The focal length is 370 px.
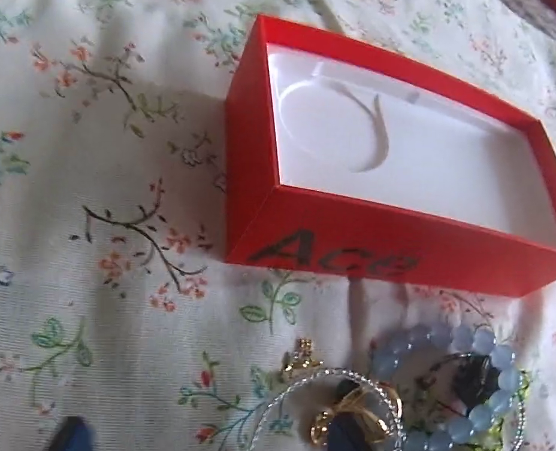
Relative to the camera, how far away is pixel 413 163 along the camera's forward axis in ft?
0.64

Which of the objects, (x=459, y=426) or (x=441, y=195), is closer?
(x=459, y=426)

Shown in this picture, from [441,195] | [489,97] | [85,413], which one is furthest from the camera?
[489,97]

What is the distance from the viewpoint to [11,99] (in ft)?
0.55

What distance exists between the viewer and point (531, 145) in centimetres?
23.6

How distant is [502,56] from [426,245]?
40.4 centimetres

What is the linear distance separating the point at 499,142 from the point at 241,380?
19.5 cm

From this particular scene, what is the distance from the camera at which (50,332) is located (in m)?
0.13

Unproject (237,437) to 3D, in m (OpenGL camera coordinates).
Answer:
(-0.013, -0.075, -0.142)

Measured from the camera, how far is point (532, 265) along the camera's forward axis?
19.1cm

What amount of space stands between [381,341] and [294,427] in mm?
59

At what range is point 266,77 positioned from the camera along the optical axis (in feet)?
0.51

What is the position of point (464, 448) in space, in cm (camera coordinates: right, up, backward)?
(9.0, -9.7, -17.1)

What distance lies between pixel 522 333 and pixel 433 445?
0.10 m

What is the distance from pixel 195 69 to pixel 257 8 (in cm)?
10.0

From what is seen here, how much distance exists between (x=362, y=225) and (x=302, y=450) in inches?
3.41

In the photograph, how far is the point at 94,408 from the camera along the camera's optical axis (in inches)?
5.01

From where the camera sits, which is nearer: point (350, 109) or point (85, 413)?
point (85, 413)

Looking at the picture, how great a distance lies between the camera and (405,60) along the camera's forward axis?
0.20 m

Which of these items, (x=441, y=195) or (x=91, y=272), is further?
(x=441, y=195)

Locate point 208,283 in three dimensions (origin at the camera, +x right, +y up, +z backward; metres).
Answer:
(-0.027, -0.022, -0.166)

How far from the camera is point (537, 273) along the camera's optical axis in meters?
0.20

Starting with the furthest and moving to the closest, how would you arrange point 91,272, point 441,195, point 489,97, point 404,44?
point 404,44
point 489,97
point 441,195
point 91,272
